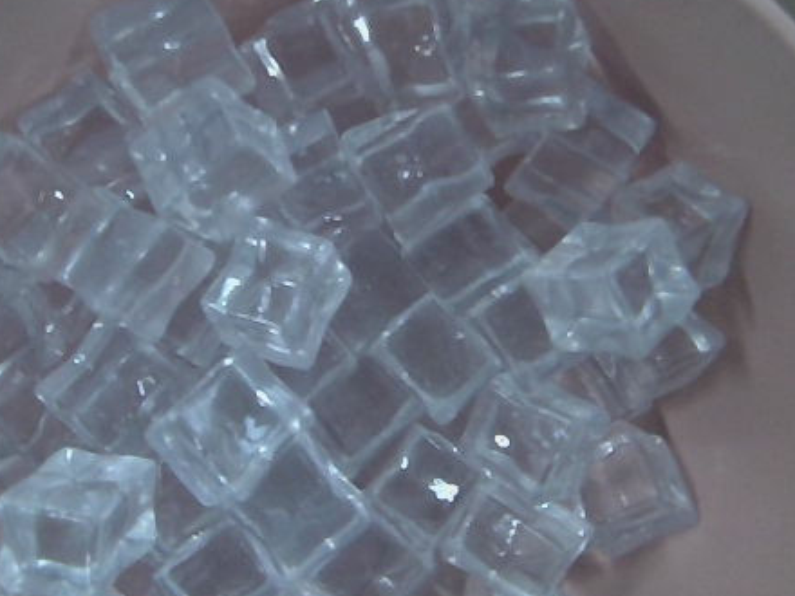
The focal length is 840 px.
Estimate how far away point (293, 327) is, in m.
0.172
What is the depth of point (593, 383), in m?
0.194
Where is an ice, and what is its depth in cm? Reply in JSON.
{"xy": [613, 286], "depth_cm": 16.4}
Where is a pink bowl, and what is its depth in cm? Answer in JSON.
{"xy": [785, 436], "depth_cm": 17.8}
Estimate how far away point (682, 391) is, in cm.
20.1
